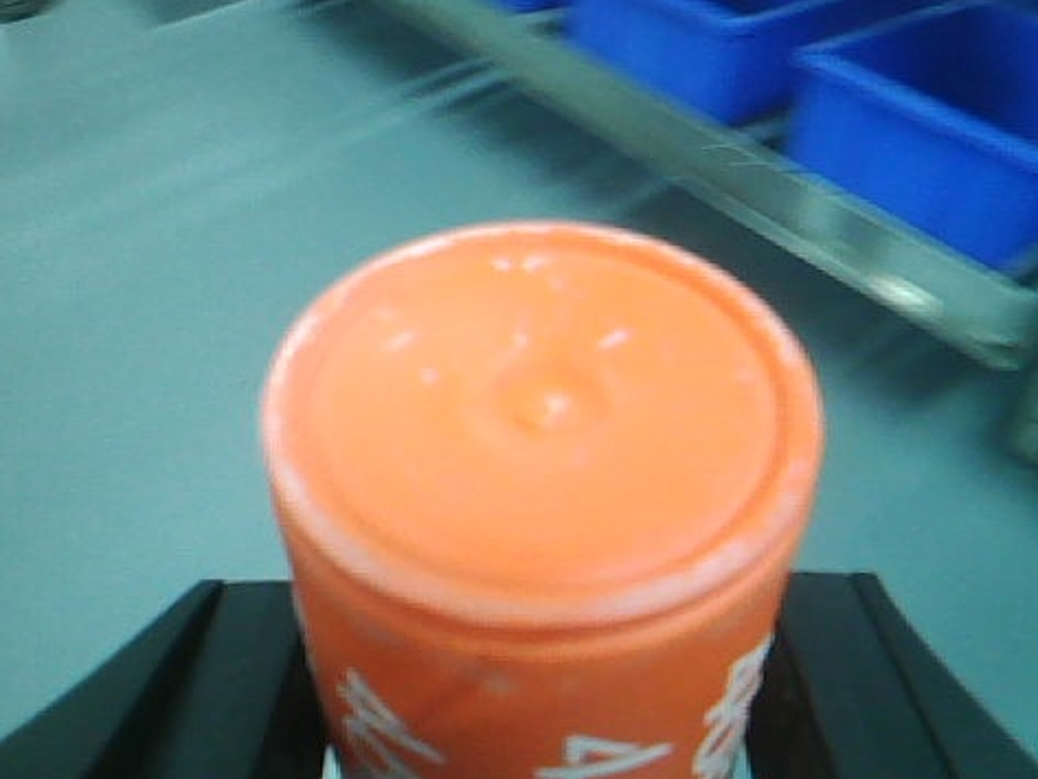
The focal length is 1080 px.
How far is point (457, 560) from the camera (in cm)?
8.3
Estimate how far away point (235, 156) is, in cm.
210.7
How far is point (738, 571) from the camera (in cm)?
8.4
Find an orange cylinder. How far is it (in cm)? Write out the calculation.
Position in the image: (547, 472)
Endpoints: (292, 567), (791, 567)
Size in pixels = 791 − 292 = 499 px
True size ≈ 4.1 cm
Distance from the camera = focal length × true size / size in pixels = 1080 × 4.1 / 499 = 8.9 cm
